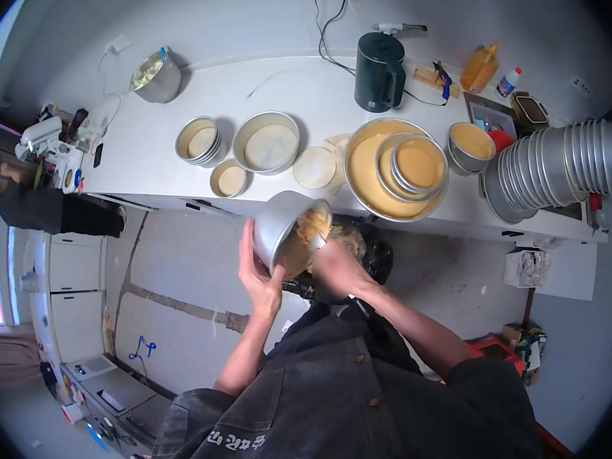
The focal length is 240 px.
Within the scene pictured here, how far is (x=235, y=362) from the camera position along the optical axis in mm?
349

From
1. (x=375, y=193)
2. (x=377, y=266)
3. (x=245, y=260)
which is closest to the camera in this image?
(x=245, y=260)

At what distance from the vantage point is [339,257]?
0.44 meters

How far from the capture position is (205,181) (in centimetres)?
90.1

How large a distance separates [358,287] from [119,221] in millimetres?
2339

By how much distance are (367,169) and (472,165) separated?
0.35 m

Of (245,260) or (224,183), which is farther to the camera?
(224,183)

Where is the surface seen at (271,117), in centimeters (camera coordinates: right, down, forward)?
(-12.3, -40.2, 77.4)

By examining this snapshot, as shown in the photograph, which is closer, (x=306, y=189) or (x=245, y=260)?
(x=245, y=260)

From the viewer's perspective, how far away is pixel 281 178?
0.74m

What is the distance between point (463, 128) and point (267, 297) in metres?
0.74

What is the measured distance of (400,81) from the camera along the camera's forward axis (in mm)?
497

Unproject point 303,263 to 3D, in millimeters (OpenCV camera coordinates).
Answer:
(-5, 67, 471)

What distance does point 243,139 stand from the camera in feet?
2.46

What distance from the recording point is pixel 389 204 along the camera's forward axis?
2.256ft

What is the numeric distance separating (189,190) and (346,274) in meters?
0.80

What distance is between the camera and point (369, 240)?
909 mm

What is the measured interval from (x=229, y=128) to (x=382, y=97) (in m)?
0.57

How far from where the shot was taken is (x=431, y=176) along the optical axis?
61.4 cm

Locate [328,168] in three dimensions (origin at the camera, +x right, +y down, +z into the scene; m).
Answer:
(0.069, -0.185, 0.699)

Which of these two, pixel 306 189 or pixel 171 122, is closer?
pixel 306 189

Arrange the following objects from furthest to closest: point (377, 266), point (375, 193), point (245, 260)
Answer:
point (377, 266) → point (375, 193) → point (245, 260)

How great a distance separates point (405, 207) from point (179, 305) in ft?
5.72
